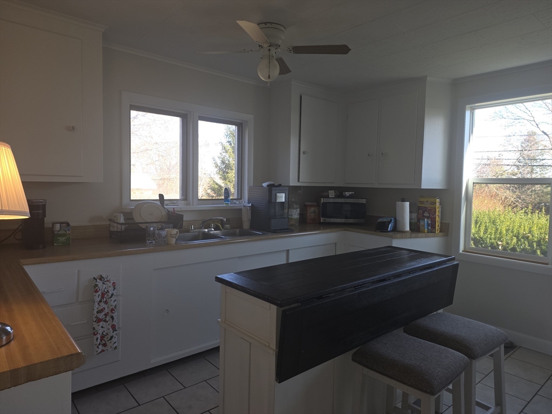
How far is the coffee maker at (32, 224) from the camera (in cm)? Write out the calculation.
Opposite edges: (34, 199), (32, 249)
Real size ≈ 33.1 cm
Size in pixels = √((34 - 32)² + (249 - 199)²) = 50 px
Focal length ≈ 370 px
Depth = focal length · real size / size in pixels = 370 · 33.1 / 50 = 244.9 cm
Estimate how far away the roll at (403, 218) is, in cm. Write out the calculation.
Opposite edges: (403, 200), (403, 231)
Real size ≈ 30.6 cm
Size in pixels = 231 - 200 = 31 px
Depth = focal length · real size / size in pixels = 370 · 30.6 / 31 = 365.2 cm
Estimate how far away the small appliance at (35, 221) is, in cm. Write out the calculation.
Opposite edges: (34, 199), (33, 249)
Real size ≈ 33.1 cm
Size in pixels = √((34 - 33)² + (249 - 199)²) = 50 px
Depth = focal length · real size / size in pixels = 370 · 33.1 / 50 = 244.9 cm
